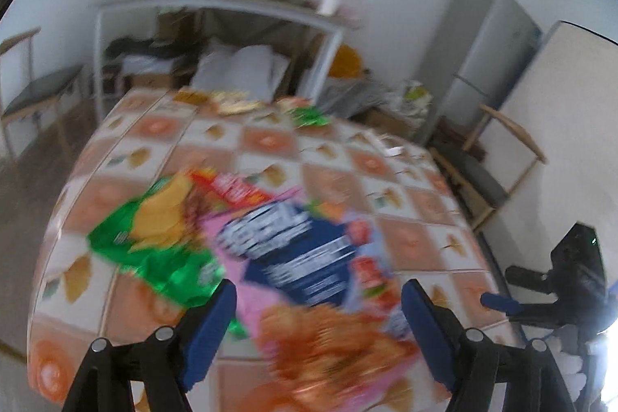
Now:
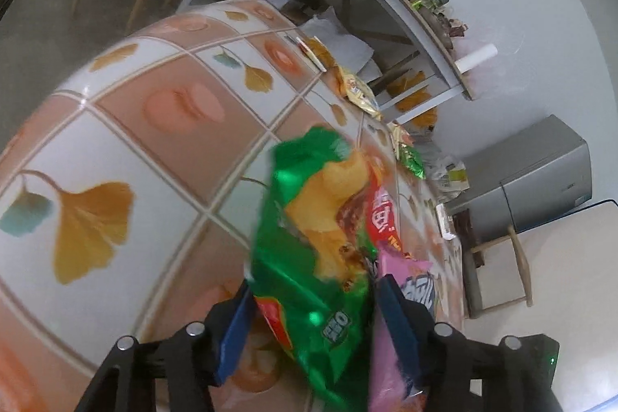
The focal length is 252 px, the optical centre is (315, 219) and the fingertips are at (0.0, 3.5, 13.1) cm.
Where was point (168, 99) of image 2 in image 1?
[91, 206]
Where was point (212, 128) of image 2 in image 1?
[116, 204]
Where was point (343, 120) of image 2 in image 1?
[219, 134]
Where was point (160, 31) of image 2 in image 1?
[76, 171]
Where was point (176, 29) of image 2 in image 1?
[82, 164]
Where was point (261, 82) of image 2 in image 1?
[141, 158]
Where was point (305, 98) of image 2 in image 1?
[180, 142]
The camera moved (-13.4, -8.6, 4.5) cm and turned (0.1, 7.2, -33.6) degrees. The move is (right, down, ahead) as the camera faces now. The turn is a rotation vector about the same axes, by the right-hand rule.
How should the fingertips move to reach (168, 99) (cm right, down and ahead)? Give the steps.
Same point in image 1: (91, 206)
Lens distortion: too large to triangulate
Estimated depth ~ 12.6 cm
Right of the camera ~ -9.3 cm
Down from the camera ~ -7.6 cm
Offset = (right, down, depth) - fingertips = (-9.3, -7.6, 12.6) - (0.0, 3.5, 13.1) = (-9.3, -11.1, -0.5) cm
Is that point where the fingertips would close? no
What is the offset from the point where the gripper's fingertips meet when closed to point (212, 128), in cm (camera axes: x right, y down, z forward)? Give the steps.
Same point in image 1: (116, 204)
Lens distortion: too large to triangulate
Estimated depth ~ 14.7 cm
Right of the camera ~ -6.7 cm
Down from the camera ~ -5.9 cm
Offset = (right, down, depth) - fingertips = (-6.7, -5.9, 14.7) - (0.0, 3.5, 13.1) = (-6.7, -9.4, 1.6) cm
Is that point where the fingertips would close? no
